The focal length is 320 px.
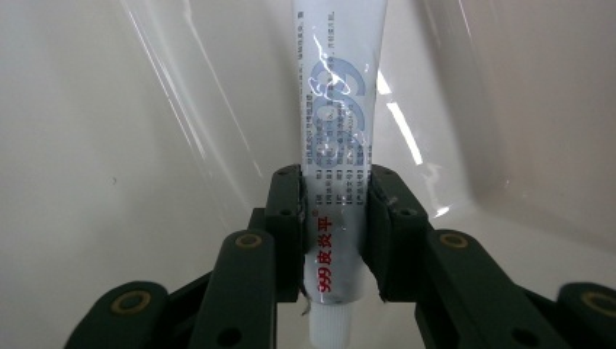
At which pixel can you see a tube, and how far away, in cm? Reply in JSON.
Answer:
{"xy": [337, 124], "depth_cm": 8.6}

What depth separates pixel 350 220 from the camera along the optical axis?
9.3cm

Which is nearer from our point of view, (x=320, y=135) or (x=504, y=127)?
(x=320, y=135)

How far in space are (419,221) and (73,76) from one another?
17.5 centimetres

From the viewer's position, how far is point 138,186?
0.17 m

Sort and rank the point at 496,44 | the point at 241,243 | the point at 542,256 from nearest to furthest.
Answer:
1. the point at 241,243
2. the point at 496,44
3. the point at 542,256

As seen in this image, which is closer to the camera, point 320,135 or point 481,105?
point 320,135

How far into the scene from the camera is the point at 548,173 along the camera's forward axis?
6.43 inches

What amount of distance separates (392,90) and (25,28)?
180 millimetres

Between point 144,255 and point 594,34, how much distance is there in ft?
0.84

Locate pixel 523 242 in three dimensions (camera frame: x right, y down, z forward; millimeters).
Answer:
(119, 37, 171)

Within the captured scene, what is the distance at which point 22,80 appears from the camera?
15.6 cm

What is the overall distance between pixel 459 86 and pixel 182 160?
0.15m

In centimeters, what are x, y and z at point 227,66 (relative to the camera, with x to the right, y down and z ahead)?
(-4.0, -5.6, 16.0)

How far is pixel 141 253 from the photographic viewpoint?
0.18 m

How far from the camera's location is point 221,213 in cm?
17.6

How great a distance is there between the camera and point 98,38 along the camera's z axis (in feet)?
0.50

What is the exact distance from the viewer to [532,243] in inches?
6.75
